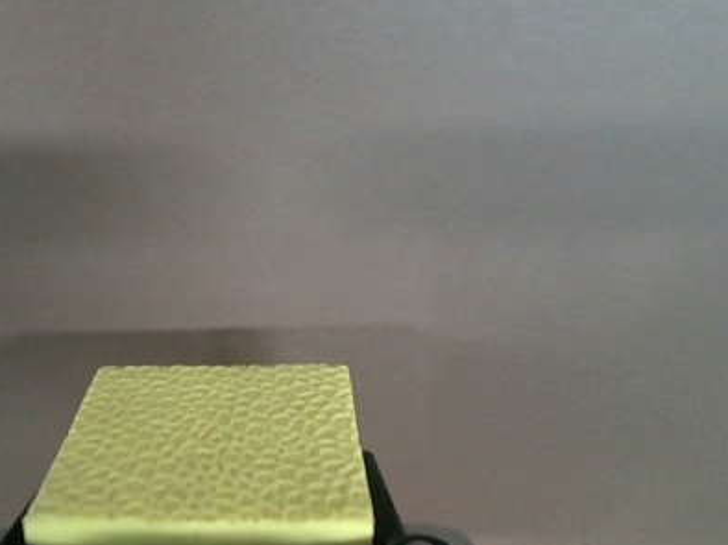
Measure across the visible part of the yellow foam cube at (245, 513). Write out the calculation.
Actual size ≈ 5.6 cm
Endpoints: (26, 513), (372, 513)
Size in the image = 372 − 26 = 346 px
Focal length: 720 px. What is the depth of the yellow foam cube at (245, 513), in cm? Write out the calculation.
Distance from the camera = focal length × actual size ÷ size in the image = 720 × 5.6 ÷ 346 = 11.7 cm
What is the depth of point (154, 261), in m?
0.218
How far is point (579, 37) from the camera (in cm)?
20.3
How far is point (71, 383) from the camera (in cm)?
22.8
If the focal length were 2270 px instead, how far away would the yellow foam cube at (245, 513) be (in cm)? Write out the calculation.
Distance from the camera = focal length × actual size ÷ size in the image = 2270 × 5.6 ÷ 346 = 36.7 cm
